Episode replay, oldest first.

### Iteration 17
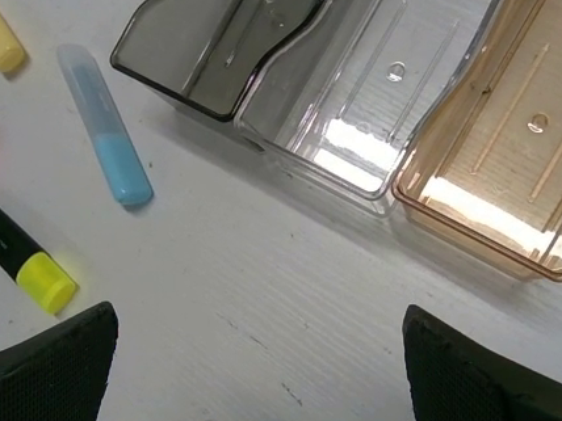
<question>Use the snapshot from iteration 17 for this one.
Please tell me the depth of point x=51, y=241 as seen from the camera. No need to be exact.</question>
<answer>0.34 m</answer>

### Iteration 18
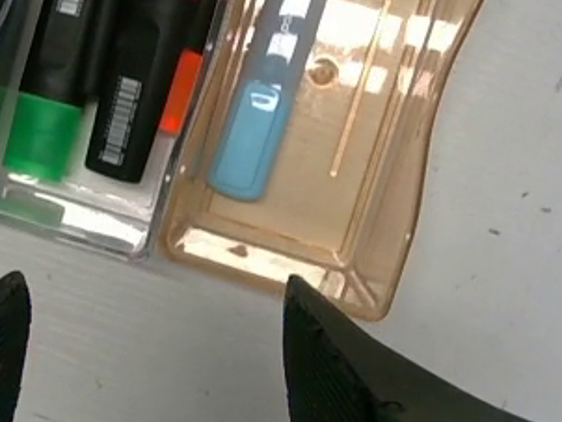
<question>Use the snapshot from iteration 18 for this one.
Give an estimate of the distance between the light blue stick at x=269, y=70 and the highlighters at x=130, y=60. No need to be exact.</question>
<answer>0.05 m</answer>
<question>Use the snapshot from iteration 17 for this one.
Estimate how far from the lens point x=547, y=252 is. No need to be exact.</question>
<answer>0.26 m</answer>
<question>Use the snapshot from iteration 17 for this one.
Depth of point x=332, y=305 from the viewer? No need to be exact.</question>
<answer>0.28 m</answer>
